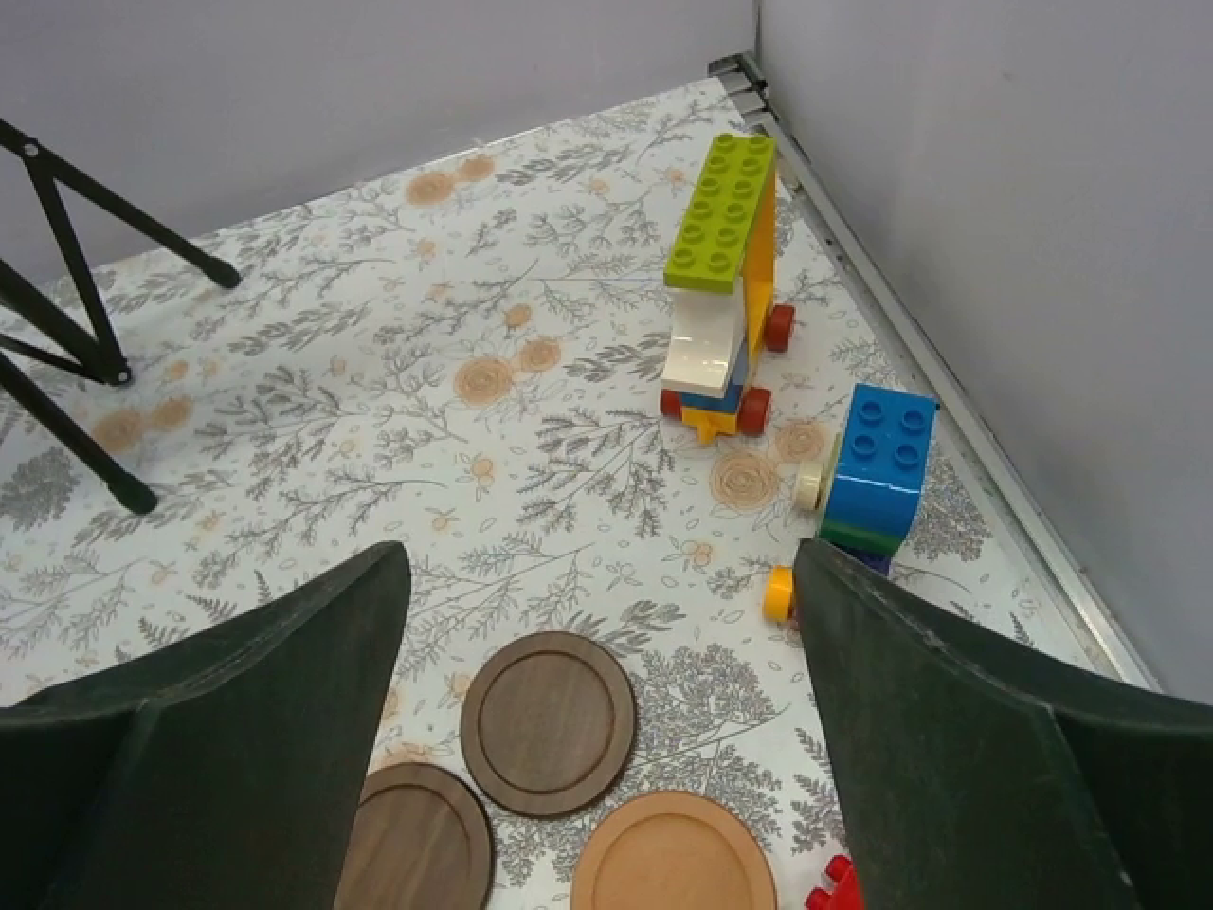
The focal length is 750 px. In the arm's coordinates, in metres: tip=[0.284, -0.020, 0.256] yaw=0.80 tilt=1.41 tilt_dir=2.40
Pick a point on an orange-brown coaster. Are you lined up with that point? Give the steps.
Orange-brown coaster: pixel (671, 852)
Spot straight below the gripper: (681, 758)
Offset right in the picture ≈ -0.005 m
Offset up in the picture ≈ -0.041 m
Picture right, in the arm's axes = (cos(yaw), sin(yaw)) = (cos(0.80), sin(0.80)) = (0.697, 0.717)
Picture up, in the arm's axes = (-sin(yaw), cos(yaw)) = (-0.717, 0.697)
Move = offset right × picture right + offset up × picture up = -0.005 × (0.697, 0.717) + (-0.041) × (-0.717, 0.697) = (0.026, -0.032) m
New position = tip + move = (0.284, -0.020) + (0.026, -0.032) = (0.310, -0.052) m
Distance to move = √(0.026² + (-0.032)²) = 0.041 m
Lined up (within 0.02 m)? 0.041 ≥ 0.02, so no
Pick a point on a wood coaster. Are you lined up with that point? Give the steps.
Wood coaster: pixel (550, 709)
Spot straight below the gripper: (681, 758)
Offset right in the picture ≈ -0.063 m
Offset up in the picture ≈ 0.024 m
Picture right, in the arm's axes = (cos(yaw), sin(yaw)) = (cos(0.80), sin(0.80)) = (0.697, 0.717)
Picture up, in the arm's axes = (-sin(yaw), cos(yaw)) = (-0.717, 0.697)
Move = offset right × picture right + offset up × picture up = -0.063 × (0.697, 0.717) + 0.024 × (-0.717, 0.697) = (-0.061, -0.028) m
New position = tip + move = (0.284, -0.020) + (-0.061, -0.028) = (0.223, -0.048) m
Distance to move = √((-0.061)² + (-0.028)²) = 0.067 m
Lined up (within 0.02 m)? 0.067 ≥ 0.02, so no
